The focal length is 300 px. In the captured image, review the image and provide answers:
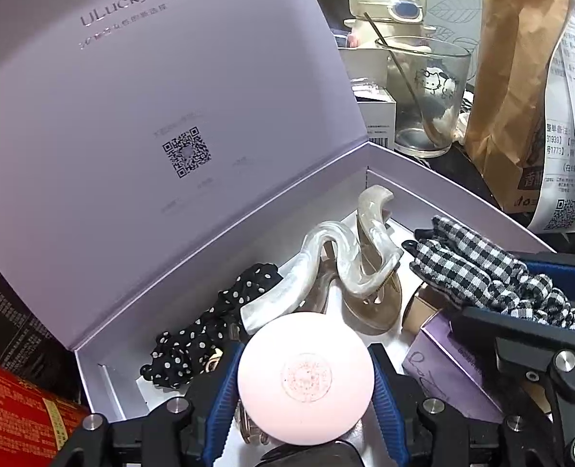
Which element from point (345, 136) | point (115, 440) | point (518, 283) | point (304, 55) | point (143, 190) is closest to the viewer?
point (115, 440)

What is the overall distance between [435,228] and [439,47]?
0.262m

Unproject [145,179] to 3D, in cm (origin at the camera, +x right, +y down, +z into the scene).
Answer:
(-6.5, -2.7, 12.5)

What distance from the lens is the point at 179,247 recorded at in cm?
14.2

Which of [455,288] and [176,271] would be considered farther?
[176,271]

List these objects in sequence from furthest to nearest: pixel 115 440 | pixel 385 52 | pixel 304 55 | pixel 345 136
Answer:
pixel 385 52 → pixel 345 136 → pixel 304 55 → pixel 115 440

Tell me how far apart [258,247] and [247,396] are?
0.093m

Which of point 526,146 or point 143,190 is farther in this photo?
point 526,146

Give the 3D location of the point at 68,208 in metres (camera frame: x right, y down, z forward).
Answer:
(-0.099, -0.015, 0.107)

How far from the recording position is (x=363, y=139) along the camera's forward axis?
187 mm

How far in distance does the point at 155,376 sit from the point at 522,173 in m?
0.283

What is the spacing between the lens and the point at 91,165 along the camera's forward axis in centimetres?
11.0

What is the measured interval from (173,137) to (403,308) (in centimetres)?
15.6

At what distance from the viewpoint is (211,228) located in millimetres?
149

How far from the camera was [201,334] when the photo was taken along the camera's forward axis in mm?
153

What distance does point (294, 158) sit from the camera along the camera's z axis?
16.4cm

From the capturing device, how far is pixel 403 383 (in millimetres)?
83

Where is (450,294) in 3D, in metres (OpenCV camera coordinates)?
(0.063, 0.022, 0.100)

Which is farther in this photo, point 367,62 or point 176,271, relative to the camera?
point 367,62

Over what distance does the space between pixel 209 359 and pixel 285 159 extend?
0.116 metres

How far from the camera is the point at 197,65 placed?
123 millimetres

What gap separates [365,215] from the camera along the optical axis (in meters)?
0.172

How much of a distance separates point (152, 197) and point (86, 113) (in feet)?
0.177
